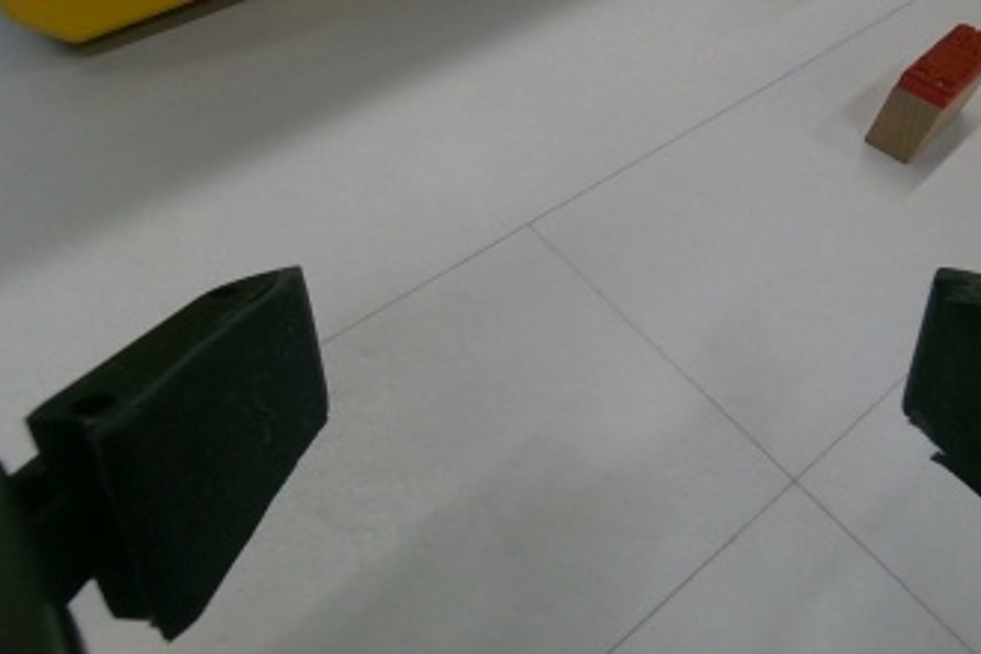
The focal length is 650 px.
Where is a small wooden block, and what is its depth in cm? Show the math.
Location: (934, 87)
Endpoints: (907, 69), (958, 110)
Size in the image = √((958 - 907)² + (110 - 69)²) = 65 px
Actual size ≈ 1.9 cm
Distance = focal length × actual size / size in the image = 650 × 1.9 / 65 = 19.0 cm
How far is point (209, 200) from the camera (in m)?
0.175
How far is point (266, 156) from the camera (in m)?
0.184
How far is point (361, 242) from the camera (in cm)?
16.8
